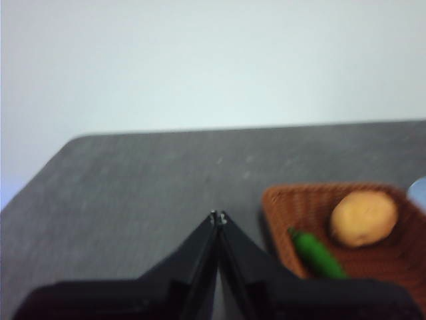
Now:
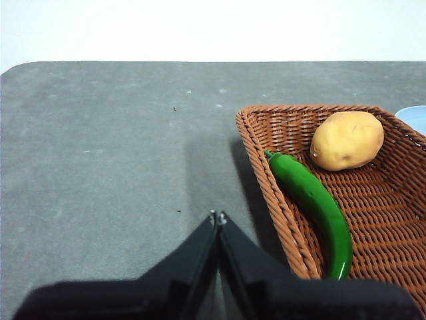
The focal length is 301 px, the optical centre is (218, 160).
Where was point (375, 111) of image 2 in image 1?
[388, 190]
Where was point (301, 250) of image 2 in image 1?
out of view
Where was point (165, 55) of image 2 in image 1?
[198, 124]
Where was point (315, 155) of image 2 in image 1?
[333, 233]
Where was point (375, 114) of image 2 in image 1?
[388, 192]
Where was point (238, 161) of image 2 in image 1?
[265, 233]
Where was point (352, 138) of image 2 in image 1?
[365, 219]
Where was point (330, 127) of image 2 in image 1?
[346, 207]
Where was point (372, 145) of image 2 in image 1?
[384, 225]
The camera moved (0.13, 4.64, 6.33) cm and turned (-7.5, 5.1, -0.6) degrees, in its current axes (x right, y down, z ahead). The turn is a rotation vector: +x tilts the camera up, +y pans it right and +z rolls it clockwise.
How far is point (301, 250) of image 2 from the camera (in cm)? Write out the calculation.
In image 1: out of view, so can't triangulate
Depth by eye ≈ 18.8 cm
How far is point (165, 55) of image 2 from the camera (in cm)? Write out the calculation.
In image 1: (198, 124)
Lens distortion: small
Without the rotation = (198, 124) rotated by (7.5, -5.1, 0.6) degrees = (171, 82)
Parallax in y = 82 − 55 = 27 px
Pixels from centre = 82 − 160 = -78 px
Depth = (focal length × move down − pixels from centre × move ahead) / parallax = (301 × 4.64 − (-78) × 6.33) / 27 = (1396.64 − (-493.74)) / 27 = 1890.38 / 27 = 70.0 cm
